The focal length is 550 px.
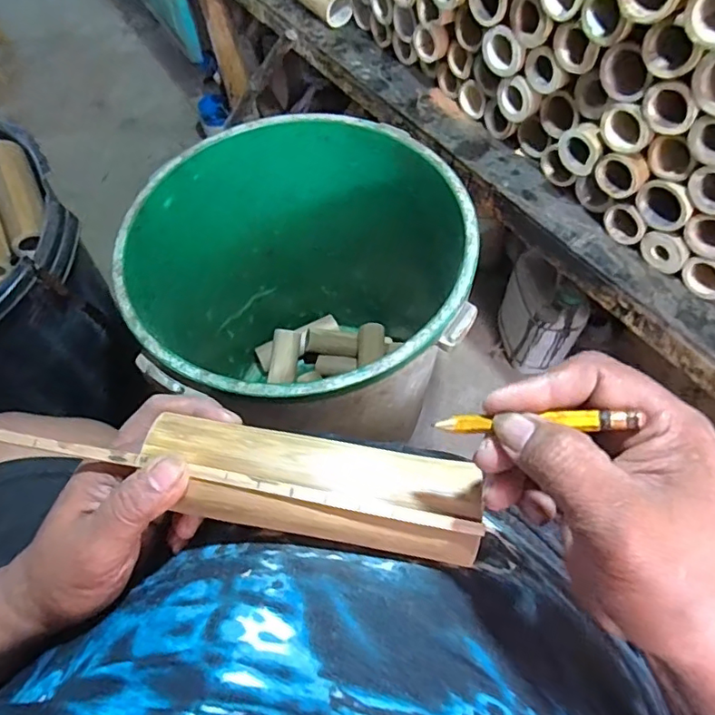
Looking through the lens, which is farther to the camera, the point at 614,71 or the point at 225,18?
the point at 225,18

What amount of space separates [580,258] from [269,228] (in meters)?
0.53

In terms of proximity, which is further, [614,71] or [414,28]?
[414,28]

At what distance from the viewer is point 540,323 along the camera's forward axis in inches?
39.77

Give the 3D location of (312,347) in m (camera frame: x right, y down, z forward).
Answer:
(-0.094, -0.023, 1.110)

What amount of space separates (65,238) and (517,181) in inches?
23.87

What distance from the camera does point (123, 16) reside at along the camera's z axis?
6.312 feet

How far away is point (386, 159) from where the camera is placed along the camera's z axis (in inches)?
31.62

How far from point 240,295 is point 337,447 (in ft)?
2.57

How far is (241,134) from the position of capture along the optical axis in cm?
79.2

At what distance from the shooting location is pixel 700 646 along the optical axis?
0.19m

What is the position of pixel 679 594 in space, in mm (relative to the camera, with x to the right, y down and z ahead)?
(106, 78, 189)

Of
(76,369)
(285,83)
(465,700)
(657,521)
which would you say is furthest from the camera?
(285,83)

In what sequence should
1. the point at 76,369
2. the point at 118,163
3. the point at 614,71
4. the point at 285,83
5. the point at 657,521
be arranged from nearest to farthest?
1. the point at 657,521
2. the point at 614,71
3. the point at 76,369
4. the point at 285,83
5. the point at 118,163

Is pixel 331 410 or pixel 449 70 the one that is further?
pixel 449 70

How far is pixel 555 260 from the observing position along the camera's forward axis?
0.71m

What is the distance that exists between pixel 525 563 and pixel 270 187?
0.74 m

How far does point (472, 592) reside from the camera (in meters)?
0.29

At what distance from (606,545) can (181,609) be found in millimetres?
202

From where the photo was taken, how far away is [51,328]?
0.77 m

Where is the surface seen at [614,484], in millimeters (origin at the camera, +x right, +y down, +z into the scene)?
(88, 44, 194)

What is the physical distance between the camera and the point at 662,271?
0.64m

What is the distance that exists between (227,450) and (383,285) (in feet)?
2.60
